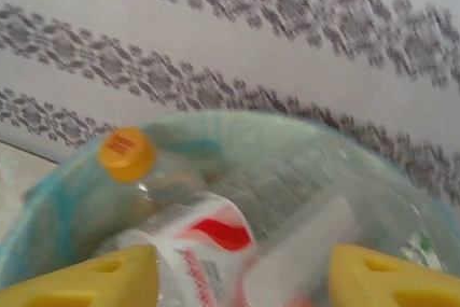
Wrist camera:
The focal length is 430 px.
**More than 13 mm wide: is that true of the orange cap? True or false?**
true

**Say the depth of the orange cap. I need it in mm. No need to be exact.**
243

